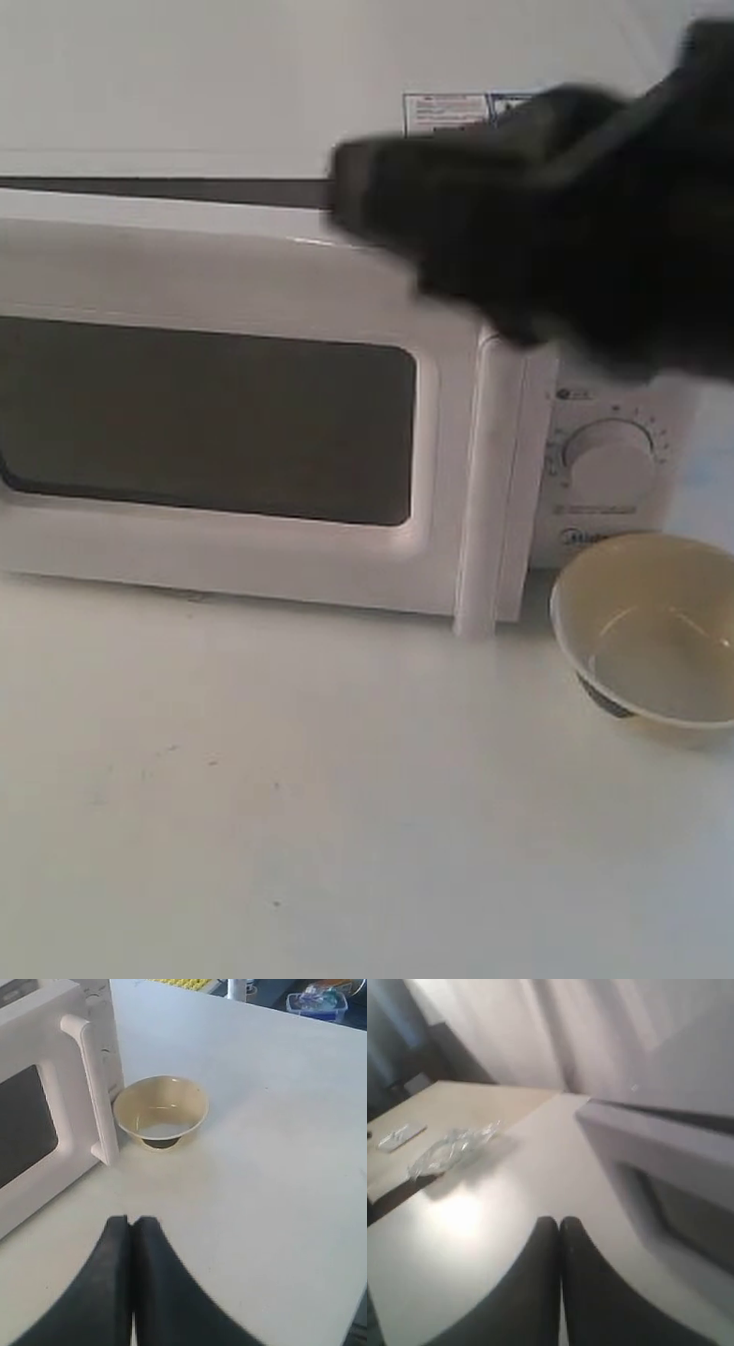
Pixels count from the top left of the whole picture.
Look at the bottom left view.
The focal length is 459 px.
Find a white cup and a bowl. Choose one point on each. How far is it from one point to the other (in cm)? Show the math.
White cup: pixel (237, 984), depth ≈ 209.1 cm
Bowl: pixel (160, 1110), depth ≈ 66.7 cm
Gap across the image ≈ 76.9 cm
Depth gap = 209.1 - 66.7 = 142.4 cm
Total distance = √(gap across the image² + depth gap²) = √(76.9² + 142.4²) = 161.8 cm
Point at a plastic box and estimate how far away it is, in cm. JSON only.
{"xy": [319, 1002], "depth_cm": 231.6}
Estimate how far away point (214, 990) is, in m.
2.580
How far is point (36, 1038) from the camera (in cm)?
43.2
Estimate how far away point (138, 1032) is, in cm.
88.1
